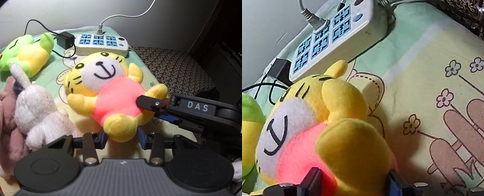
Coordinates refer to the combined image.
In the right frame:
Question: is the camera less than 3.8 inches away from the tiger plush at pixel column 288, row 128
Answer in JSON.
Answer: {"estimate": false}

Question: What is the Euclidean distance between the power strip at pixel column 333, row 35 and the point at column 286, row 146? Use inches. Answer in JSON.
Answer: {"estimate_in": 7.9}

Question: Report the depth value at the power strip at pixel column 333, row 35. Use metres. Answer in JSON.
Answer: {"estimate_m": 0.349}

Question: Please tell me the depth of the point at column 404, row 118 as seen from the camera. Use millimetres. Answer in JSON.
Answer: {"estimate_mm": 228}

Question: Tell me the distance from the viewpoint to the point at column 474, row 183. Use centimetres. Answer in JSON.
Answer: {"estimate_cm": 15.3}

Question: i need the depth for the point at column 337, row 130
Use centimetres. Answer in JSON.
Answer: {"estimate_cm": 12.4}

